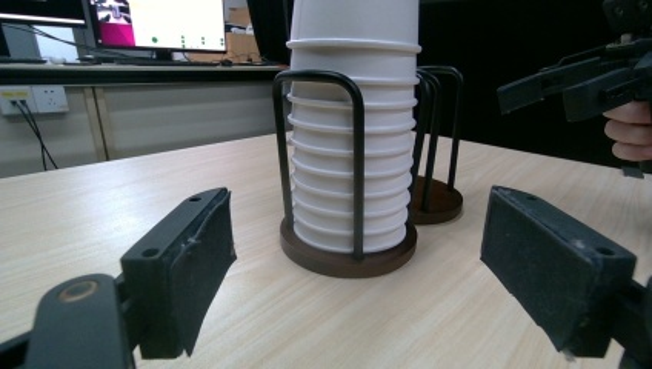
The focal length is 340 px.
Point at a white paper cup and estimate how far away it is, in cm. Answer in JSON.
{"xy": [379, 19], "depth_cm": 18.1}
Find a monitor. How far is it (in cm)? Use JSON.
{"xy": [162, 26], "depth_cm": 160.8}
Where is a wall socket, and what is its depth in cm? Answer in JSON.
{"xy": [43, 97], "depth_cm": 110.5}
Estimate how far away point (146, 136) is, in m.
1.372
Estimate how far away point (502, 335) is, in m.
0.177
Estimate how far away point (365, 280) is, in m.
0.220
